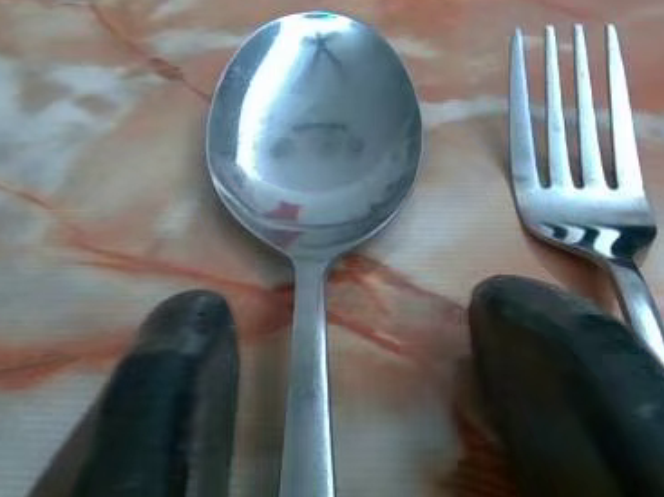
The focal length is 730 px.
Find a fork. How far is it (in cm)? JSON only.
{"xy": [596, 219], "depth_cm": 12.6}
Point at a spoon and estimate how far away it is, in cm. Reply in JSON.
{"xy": [313, 120], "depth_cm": 13.8}
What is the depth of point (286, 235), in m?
0.129
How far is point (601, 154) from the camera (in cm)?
14.2
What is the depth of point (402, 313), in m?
0.117
